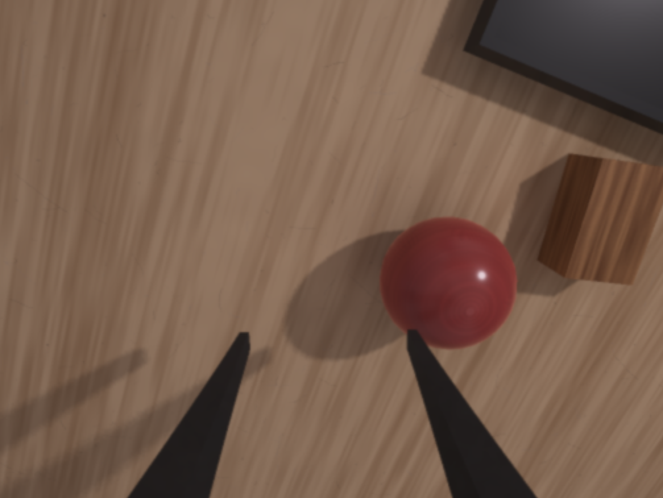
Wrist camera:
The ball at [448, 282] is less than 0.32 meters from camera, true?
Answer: yes
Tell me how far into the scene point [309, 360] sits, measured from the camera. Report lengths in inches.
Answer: roughly 9.0 inches
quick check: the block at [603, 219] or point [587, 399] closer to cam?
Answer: the block at [603, 219]
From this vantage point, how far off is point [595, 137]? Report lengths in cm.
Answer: roughly 20.2 centimeters
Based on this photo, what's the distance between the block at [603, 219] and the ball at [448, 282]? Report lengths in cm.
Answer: roughly 8.5 centimeters
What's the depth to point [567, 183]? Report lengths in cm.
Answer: roughly 20.2 centimeters
